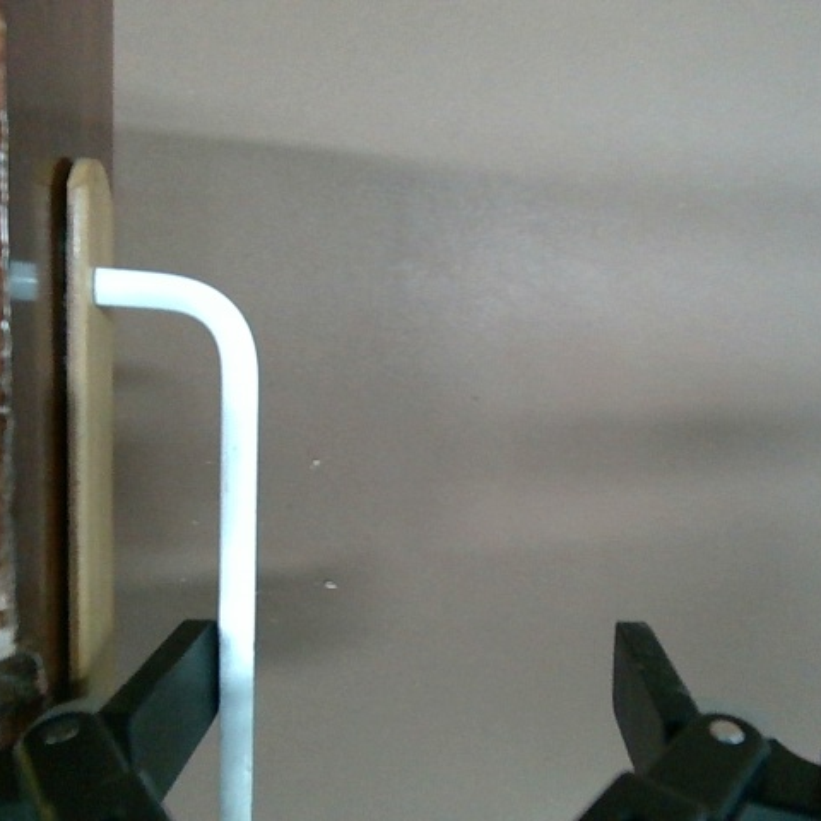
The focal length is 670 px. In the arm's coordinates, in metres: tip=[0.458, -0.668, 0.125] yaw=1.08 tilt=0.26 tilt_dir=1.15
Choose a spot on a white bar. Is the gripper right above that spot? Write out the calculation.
White bar: pixel (120, 289)
Going straight down, the gripper lands at: (362, 538)
Error right in the image ≈ -0.061 m
Error up in the image ≈ 0.091 m
Image right, in the arm's axes = (cos(yaw), sin(yaw)) = (cos(1.08), sin(1.08)) = (0.471, 0.882)
Image up, in the arm's axes = (-sin(yaw), cos(yaw)) = (-0.882, 0.471)
Move = error right × image right + error up × image up = -0.061 × (0.471, 0.882) + 0.091 × (-0.882, 0.471) = (-0.109, -0.011) m
Target = tip + move = (0.458, -0.668) + (-0.109, -0.011) = (0.349, -0.679) m
Length of the move = √((-0.109)² + (-0.011)²) = 0.110 m
Lined up (within 0.02 m)? 0.110 ≥ 0.02, so no
